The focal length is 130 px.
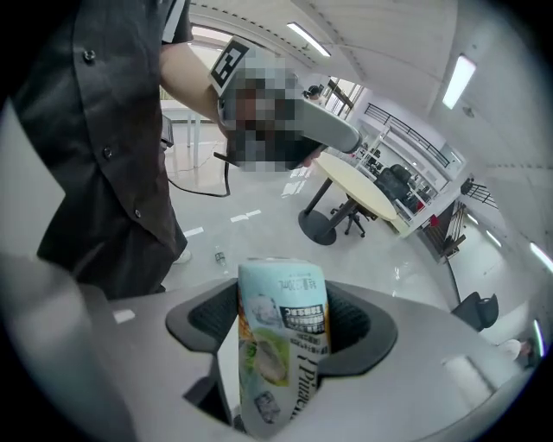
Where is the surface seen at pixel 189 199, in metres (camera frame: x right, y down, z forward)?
(-0.911, -0.168, 1.158)

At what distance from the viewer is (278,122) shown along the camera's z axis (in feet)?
0.337

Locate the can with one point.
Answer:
[282, 346]

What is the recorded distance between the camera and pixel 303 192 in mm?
2043

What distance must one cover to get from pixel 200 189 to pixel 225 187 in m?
0.289

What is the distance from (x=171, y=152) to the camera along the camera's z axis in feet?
5.055

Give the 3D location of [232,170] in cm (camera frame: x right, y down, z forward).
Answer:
(-67.0, -66.1, 174.7)

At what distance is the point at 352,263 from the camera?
1394 mm

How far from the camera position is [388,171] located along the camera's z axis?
59.40 inches

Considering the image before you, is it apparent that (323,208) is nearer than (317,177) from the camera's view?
Yes

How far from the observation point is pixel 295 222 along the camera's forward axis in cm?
150.9

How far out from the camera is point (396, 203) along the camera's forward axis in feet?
8.307

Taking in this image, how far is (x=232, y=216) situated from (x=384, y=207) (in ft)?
4.480

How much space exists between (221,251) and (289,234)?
68.8 centimetres

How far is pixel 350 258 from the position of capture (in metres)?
1.444

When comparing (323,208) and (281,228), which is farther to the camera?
(323,208)

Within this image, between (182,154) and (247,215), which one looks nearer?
(247,215)

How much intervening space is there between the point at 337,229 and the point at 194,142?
7.072ft
